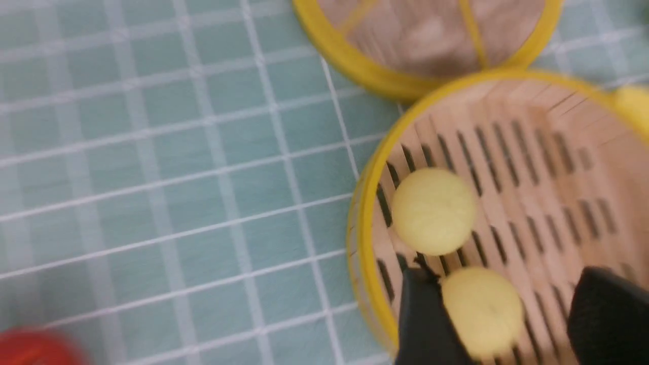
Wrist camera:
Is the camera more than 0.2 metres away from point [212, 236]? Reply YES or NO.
YES
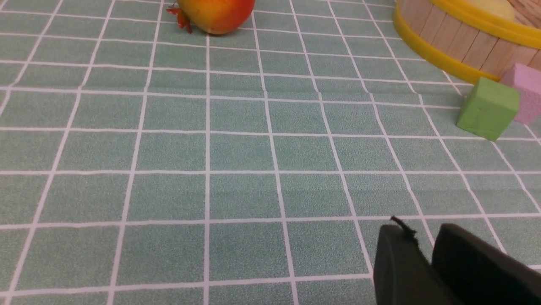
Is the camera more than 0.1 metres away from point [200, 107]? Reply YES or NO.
YES
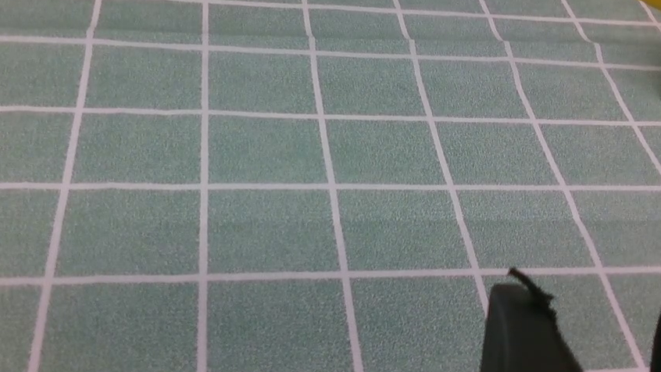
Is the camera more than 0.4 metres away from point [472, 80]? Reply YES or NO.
NO
